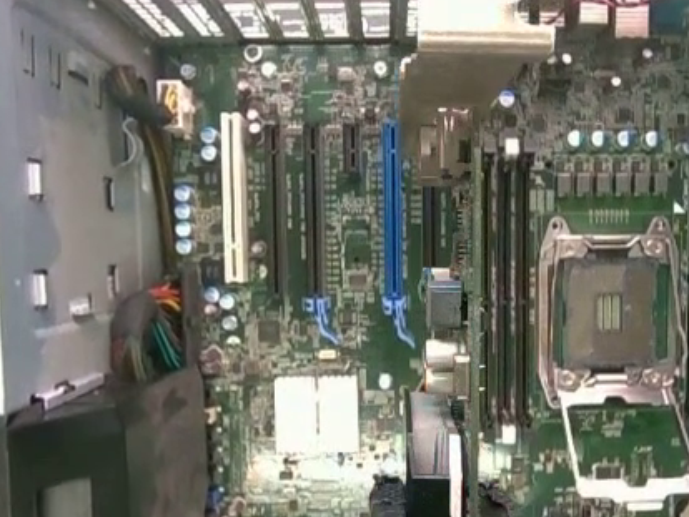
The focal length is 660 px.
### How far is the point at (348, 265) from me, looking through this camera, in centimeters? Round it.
35cm

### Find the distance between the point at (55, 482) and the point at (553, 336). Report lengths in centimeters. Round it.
24cm

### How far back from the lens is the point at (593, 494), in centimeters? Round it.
29cm

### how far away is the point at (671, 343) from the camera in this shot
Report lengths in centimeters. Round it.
34cm

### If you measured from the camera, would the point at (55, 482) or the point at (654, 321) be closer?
The point at (55, 482)

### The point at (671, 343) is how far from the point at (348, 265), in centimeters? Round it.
18cm

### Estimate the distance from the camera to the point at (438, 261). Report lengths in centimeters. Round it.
35cm

